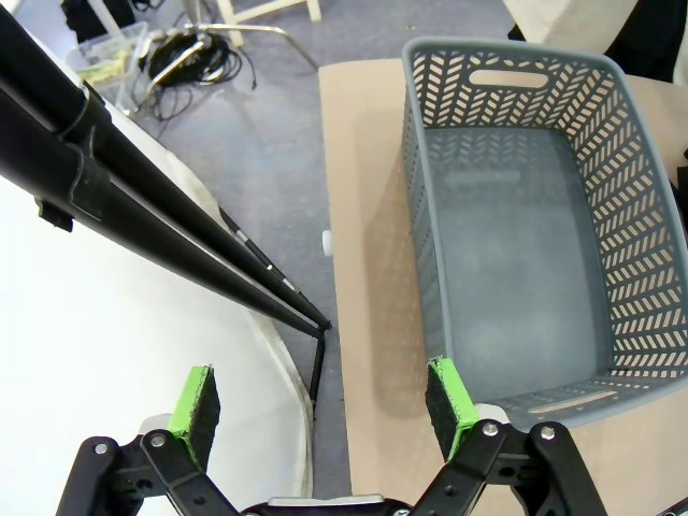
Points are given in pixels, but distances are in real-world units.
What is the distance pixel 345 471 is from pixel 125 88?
1710mm

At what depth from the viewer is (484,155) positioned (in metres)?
0.39

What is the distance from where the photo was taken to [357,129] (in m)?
0.41

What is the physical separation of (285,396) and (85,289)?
73.1 cm

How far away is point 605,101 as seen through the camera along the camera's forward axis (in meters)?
0.31

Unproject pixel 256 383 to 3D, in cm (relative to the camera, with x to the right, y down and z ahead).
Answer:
(-22.5, 30.6, 93.8)

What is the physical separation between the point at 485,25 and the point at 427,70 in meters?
1.67

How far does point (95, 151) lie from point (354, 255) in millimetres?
256

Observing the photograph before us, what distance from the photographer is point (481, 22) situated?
1549 mm

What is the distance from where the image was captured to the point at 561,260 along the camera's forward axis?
1.182ft

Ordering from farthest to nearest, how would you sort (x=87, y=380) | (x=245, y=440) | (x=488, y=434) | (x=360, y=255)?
(x=245, y=440)
(x=87, y=380)
(x=360, y=255)
(x=488, y=434)

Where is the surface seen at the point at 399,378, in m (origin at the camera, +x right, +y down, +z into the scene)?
(0.049, 0.106, 0.342)

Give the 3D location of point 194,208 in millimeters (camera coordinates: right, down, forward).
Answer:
(-116, -41, 282)

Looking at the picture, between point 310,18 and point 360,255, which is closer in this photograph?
point 360,255

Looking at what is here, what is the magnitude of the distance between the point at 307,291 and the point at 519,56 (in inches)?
41.12

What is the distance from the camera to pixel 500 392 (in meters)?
0.33

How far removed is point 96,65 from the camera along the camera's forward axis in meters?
1.44

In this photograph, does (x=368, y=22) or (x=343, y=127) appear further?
(x=368, y=22)

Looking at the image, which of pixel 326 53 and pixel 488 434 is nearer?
pixel 488 434

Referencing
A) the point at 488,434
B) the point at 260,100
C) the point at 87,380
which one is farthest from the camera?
the point at 260,100

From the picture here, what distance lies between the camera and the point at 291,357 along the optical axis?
1.24 meters

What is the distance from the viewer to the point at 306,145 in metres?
1.39

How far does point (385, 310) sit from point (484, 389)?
4.72 inches
